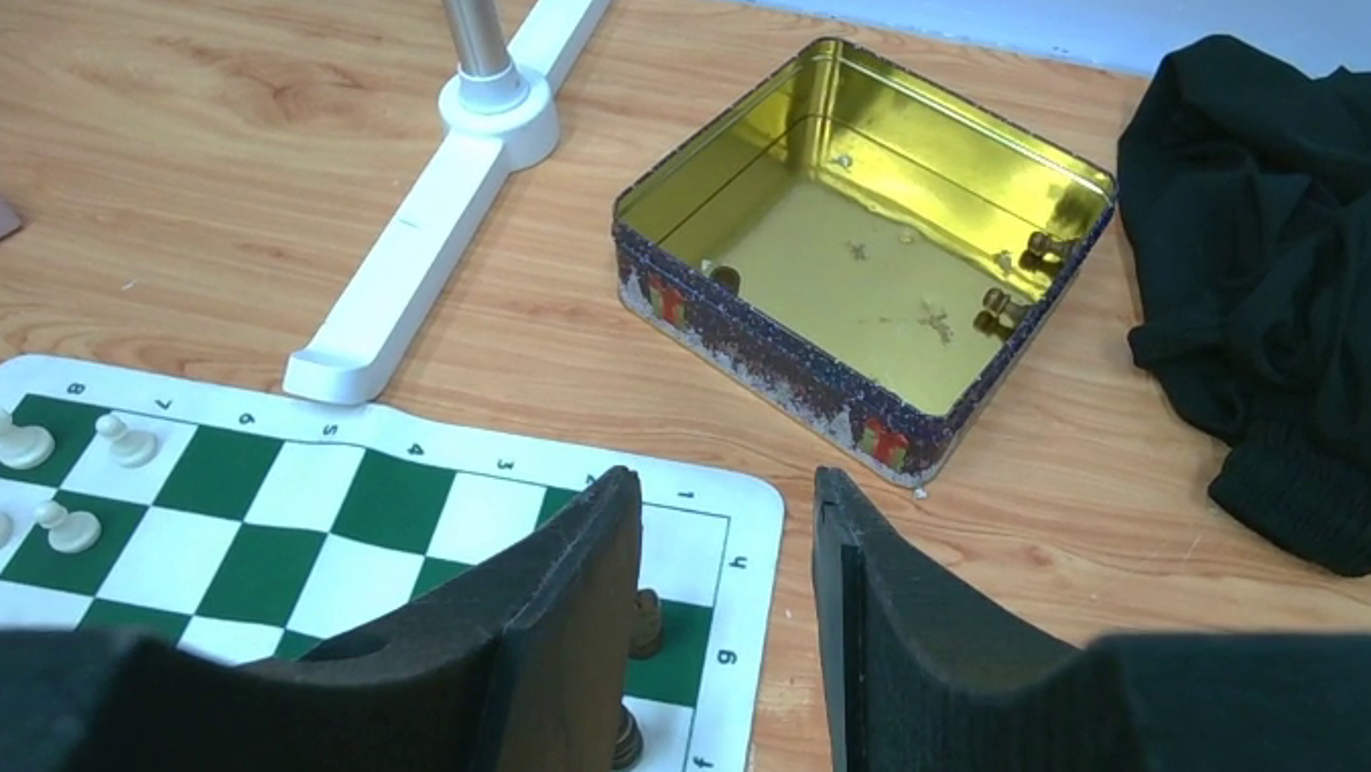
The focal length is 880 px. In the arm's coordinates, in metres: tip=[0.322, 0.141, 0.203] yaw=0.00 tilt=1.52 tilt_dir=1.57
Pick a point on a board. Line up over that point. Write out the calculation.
Board: pixel (303, 510)
Spot straight below the gripper: (707, 766)
Gap right in the picture ~ -0.160 m
Gap up in the picture ~ 0.088 m
Picture right, in the arm's axes = (cos(yaw), sin(yaw)) = (cos(0.00), sin(0.00)) = (1.000, 0.000)
Picture up, in the arm's axes = (-sin(yaw), cos(yaw)) = (0.000, 1.000)
Move = gap right * picture right + gap up * picture up = -0.160 * (1.000, 0.000) + 0.088 * (0.000, 1.000) = (-0.160, 0.088) m
Target = tip + move = (0.322, 0.141) + (-0.160, 0.088) = (0.162, 0.229) m
Length of the move = sqrt((-0.160)**2 + 0.088**2) = 0.183 m
Lined up before the move (within 0.02 m)? 0.183 >= 0.02, so no
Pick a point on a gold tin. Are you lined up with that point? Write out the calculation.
Gold tin: pixel (854, 236)
Spot straight below the gripper: (707, 766)
Gap right in the picture ~ 0.063 m
Gap up in the picture ~ 0.247 m
Picture right, in the arm's axes = (cos(yaw), sin(yaw)) = (cos(0.00), sin(0.00)) = (1.000, 0.000)
Picture up, in the arm's axes = (-sin(yaw), cos(yaw)) = (0.000, 1.000)
Move = gap right * picture right + gap up * picture up = 0.063 * (1.000, 0.000) + 0.247 * (0.000, 1.000) = (0.063, 0.247) m
Target = tip + move = (0.322, 0.141) + (0.063, 0.247) = (0.385, 0.388) m
Length of the move = sqrt(0.063**2 + 0.247**2) = 0.255 m
Lined up (within 0.02 m)? 0.255 >= 0.02, so no
